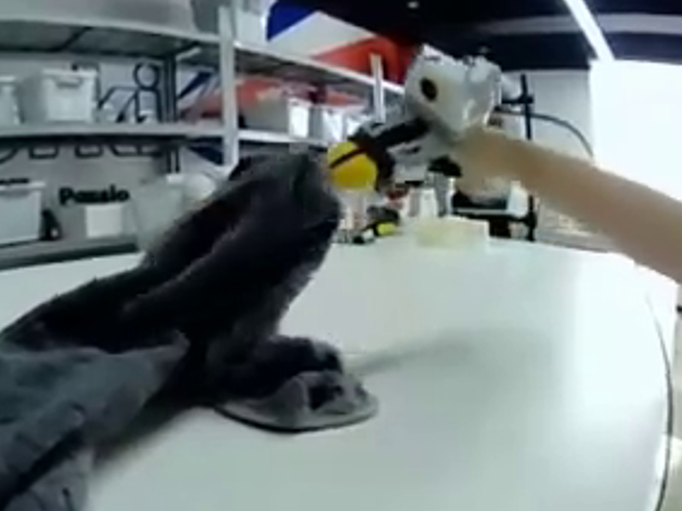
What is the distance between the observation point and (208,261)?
379 mm

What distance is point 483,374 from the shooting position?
1.616 feet

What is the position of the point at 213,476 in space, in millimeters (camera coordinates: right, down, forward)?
(-71, 128, 269)

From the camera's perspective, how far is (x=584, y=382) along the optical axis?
18.98 inches

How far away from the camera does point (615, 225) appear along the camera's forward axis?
50.4 cm

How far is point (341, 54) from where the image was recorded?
4610 mm

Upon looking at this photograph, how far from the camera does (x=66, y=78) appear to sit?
1.997m

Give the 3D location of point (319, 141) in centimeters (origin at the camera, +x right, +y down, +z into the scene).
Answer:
(-13.9, -88.0, 387.1)

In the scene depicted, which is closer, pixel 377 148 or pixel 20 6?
pixel 377 148

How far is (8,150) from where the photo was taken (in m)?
2.183

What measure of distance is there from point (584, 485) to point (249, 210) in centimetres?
31.2

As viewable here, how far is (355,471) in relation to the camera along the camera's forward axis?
0.958 ft

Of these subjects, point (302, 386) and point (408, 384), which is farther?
point (408, 384)

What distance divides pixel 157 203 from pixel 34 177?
30.88 inches

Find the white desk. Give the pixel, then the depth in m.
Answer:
(451, 456), 0.318 m

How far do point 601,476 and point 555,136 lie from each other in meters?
6.019

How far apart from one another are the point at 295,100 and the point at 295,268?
3.363 meters
